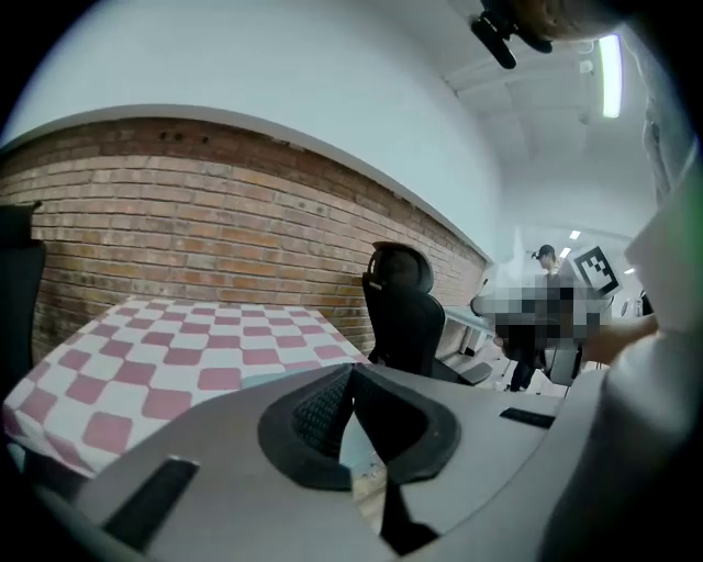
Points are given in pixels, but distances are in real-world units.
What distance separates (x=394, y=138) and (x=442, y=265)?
1.054 metres

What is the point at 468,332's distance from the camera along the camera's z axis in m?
2.070

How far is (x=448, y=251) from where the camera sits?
53.43 inches

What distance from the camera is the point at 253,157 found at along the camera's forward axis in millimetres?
503

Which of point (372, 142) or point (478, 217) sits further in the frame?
point (478, 217)

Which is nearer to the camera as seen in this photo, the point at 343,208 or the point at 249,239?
the point at 249,239

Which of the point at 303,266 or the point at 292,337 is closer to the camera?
the point at 292,337

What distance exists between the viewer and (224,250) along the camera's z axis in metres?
0.537

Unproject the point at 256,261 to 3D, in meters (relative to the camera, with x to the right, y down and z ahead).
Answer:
(-0.373, -0.083, 0.610)

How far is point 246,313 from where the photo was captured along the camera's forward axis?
546mm

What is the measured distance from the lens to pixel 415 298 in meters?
0.479

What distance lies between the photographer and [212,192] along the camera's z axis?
1.522ft

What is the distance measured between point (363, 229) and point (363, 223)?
34 mm

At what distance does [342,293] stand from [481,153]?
2079 millimetres

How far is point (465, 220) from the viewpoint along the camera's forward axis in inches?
46.59

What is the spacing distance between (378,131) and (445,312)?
1502 mm

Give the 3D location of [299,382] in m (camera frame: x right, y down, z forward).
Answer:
(-0.028, 0.055, 0.081)

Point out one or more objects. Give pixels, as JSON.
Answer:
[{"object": "table", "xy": [166, 350]}]
